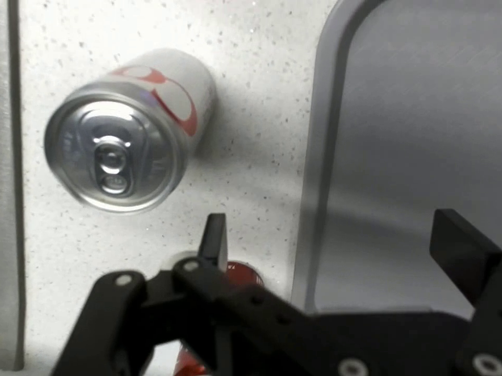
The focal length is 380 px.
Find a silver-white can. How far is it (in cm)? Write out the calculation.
Pixel: (128, 136)
Edge pixels: (68, 96), (189, 154)
Apparent size = √((189 - 68)² + (154 - 96)²) = 134 px
True size ≈ 5.1 cm
Depth = focal length × true size / apparent size = 380 × 5.1 / 134 = 14.5 cm
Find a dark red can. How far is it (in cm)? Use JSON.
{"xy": [243, 274], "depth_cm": 29.9}
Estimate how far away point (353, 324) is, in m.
0.089
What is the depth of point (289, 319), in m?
0.083
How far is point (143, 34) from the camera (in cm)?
23.0
